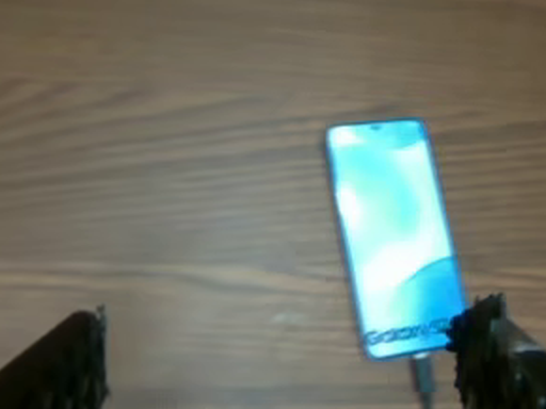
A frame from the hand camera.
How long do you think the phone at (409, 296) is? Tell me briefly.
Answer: I'd guess 0.155 metres.
